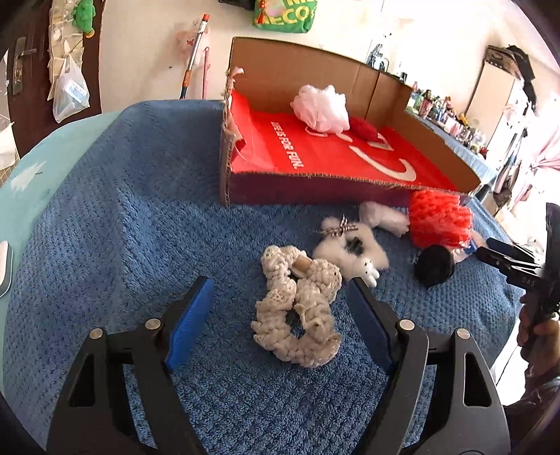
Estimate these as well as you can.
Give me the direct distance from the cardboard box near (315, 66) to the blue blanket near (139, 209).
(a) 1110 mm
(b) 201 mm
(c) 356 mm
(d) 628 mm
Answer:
(c) 356 mm
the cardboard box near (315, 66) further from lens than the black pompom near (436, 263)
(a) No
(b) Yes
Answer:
(b) Yes
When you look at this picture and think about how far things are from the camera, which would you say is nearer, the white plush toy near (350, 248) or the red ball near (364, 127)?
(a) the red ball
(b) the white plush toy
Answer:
(b) the white plush toy
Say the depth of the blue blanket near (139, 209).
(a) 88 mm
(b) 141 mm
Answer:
(b) 141 mm
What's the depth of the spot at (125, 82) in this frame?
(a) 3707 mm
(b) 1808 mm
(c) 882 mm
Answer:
(c) 882 mm
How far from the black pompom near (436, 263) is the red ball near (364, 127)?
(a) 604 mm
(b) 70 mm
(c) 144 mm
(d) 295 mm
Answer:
(d) 295 mm
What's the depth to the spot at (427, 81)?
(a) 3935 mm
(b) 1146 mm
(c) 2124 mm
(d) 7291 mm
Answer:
(b) 1146 mm
